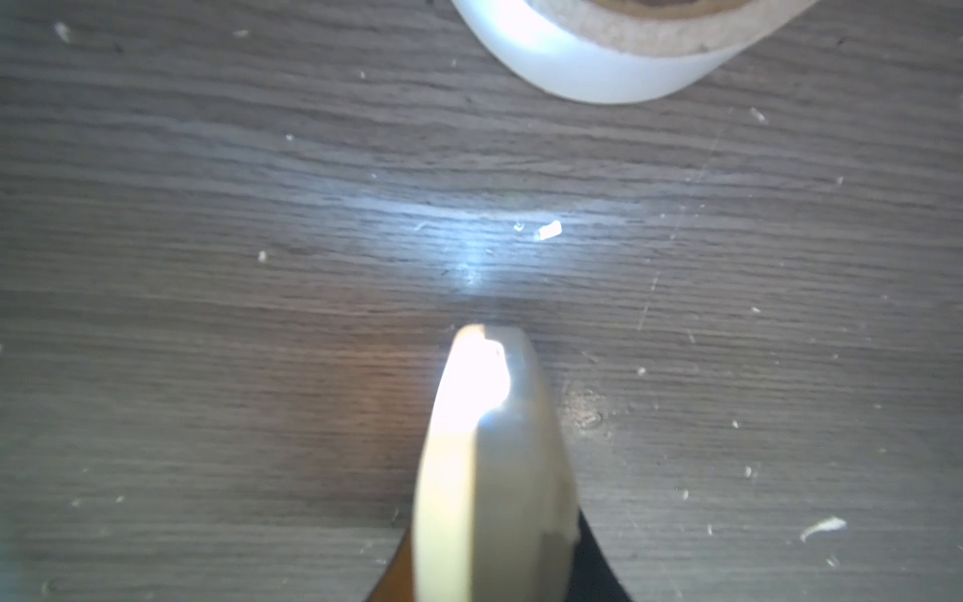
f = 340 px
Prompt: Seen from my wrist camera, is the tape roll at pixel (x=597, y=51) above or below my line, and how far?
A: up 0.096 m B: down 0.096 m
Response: A

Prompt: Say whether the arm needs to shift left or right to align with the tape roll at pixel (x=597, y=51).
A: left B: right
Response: B

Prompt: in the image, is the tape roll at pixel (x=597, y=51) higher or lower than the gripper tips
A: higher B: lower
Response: A

